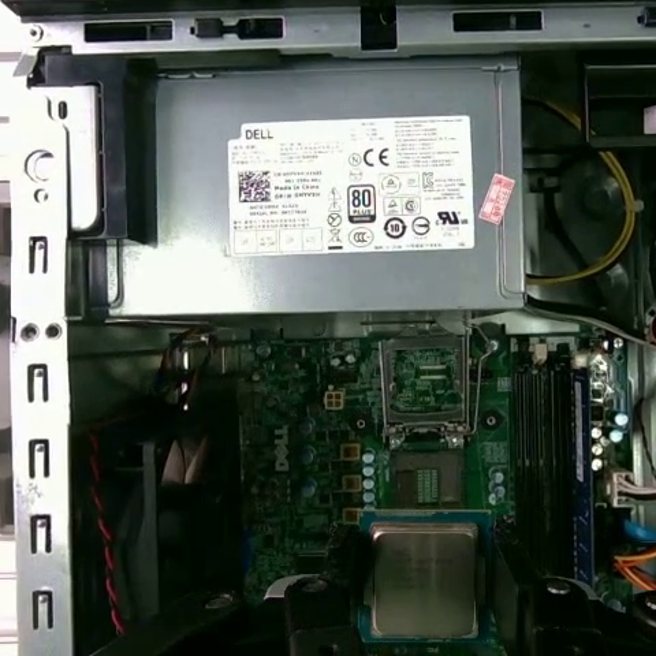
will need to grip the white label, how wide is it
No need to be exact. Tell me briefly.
Maybe 42 mm.
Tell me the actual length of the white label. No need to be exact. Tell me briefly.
78 mm, roughly.
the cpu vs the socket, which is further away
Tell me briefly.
The socket is deeper.
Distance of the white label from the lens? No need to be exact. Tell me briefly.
About 172 mm from the camera.
